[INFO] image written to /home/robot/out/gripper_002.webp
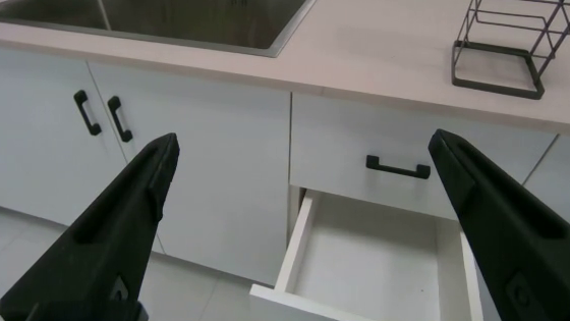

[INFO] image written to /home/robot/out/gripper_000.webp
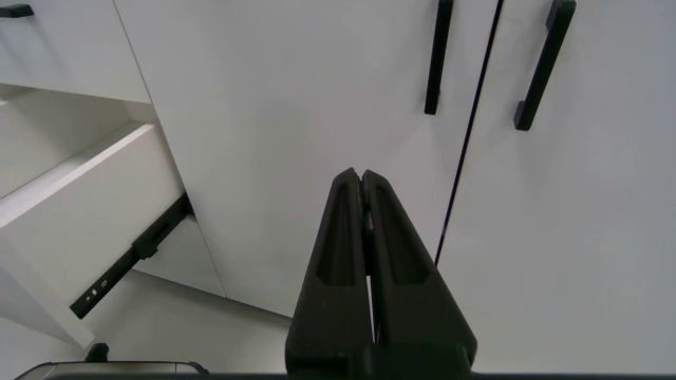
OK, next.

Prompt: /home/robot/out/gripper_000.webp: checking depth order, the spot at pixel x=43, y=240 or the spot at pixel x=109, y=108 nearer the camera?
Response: The spot at pixel x=43, y=240.

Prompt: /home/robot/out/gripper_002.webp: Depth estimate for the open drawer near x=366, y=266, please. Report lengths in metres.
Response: About 0.73 m.

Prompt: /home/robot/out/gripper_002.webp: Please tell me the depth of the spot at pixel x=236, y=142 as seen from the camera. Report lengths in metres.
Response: About 0.63 m.

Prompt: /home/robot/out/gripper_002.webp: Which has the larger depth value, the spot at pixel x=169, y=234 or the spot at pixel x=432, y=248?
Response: The spot at pixel x=169, y=234.

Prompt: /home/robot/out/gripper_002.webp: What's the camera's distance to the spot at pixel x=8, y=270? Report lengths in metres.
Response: About 1.06 m.

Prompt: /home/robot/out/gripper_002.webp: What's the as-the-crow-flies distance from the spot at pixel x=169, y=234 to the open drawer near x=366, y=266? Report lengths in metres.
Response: About 0.53 m.

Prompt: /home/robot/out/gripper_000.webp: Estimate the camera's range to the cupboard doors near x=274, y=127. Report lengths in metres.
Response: About 0.42 m.

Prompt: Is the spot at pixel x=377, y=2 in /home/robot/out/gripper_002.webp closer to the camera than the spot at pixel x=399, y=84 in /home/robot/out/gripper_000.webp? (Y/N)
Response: N.

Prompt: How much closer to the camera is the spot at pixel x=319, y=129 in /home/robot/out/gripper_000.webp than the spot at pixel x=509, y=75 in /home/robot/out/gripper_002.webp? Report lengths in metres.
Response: 0.12 m.

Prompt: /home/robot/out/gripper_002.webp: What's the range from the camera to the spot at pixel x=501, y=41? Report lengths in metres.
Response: About 0.64 m.

